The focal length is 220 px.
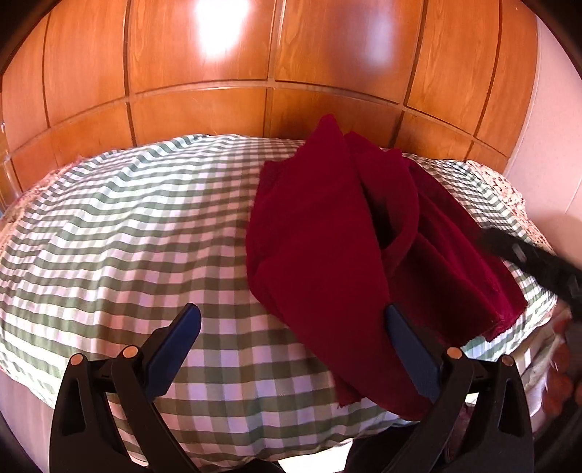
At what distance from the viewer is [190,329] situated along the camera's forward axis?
94mm

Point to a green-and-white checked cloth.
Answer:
(138,226)

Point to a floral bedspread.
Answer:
(509, 189)

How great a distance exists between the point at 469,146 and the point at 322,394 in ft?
3.16

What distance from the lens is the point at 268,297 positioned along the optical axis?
188 millimetres

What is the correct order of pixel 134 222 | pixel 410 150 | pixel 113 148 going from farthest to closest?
pixel 410 150, pixel 113 148, pixel 134 222

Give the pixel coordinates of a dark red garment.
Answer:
(327, 233)

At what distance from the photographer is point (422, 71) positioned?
1.390 feet

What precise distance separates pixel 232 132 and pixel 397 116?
1.611 ft

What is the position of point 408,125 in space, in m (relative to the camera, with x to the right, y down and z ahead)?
(0.375, -0.369, 0.564)

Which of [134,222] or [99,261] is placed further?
[134,222]

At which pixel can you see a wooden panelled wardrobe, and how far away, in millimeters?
(254, 73), 436 millimeters

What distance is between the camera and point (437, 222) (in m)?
0.25

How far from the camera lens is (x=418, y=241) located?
0.22 metres

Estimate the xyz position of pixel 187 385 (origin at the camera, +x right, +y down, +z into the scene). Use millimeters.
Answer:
(-81, 113, 137)

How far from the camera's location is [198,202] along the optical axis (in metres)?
0.30

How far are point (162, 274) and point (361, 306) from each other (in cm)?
20.1

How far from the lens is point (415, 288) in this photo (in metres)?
0.21

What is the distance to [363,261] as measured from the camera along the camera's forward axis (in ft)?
0.48

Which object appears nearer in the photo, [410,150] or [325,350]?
[325,350]

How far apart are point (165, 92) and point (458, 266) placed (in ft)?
2.34
